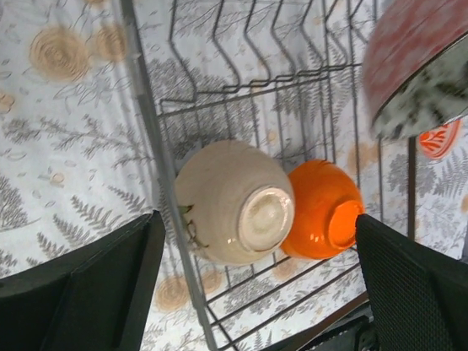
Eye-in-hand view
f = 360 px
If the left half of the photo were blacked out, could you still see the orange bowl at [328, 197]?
yes
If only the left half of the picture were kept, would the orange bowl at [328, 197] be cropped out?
yes
